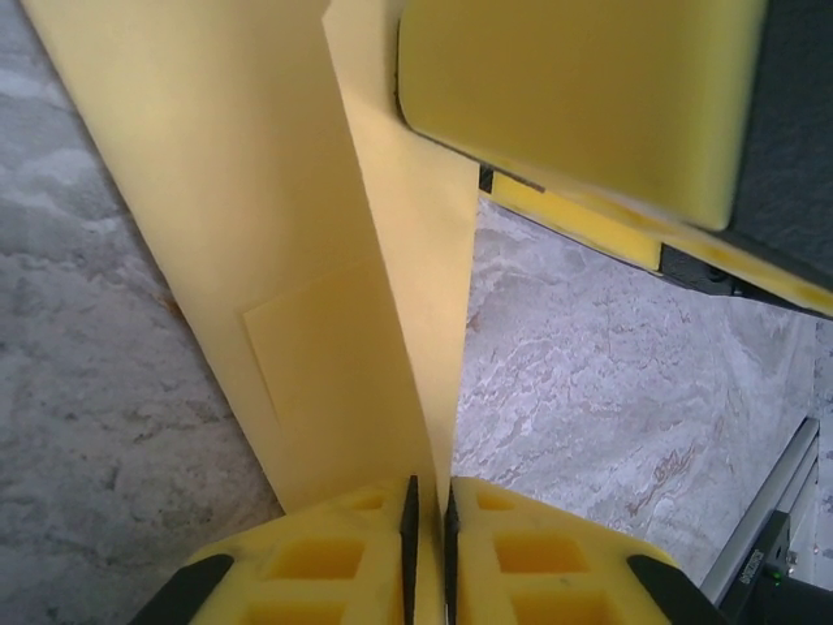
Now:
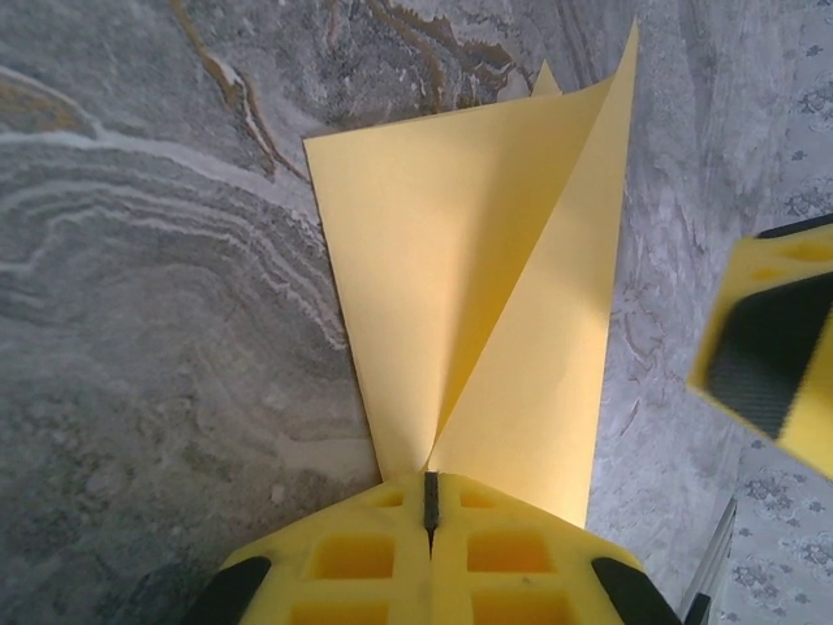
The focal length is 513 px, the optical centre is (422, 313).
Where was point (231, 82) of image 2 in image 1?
out of view
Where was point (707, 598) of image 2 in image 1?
[785, 516]
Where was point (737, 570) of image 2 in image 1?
[828, 502]
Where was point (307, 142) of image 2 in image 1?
out of view
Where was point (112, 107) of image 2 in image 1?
out of view
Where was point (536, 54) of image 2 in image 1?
out of view
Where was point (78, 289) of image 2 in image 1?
out of view
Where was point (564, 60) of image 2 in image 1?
out of view
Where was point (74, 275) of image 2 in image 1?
out of view
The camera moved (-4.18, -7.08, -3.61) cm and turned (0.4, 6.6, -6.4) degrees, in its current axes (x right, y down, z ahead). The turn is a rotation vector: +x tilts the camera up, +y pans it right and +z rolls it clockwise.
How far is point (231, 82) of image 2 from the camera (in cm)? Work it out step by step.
In image 1: out of view, so can't triangulate
Depth by eye ≈ 6.1 cm
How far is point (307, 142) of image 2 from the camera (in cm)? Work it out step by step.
In image 1: out of view, so can't triangulate
Depth by eye ≈ 7.0 cm
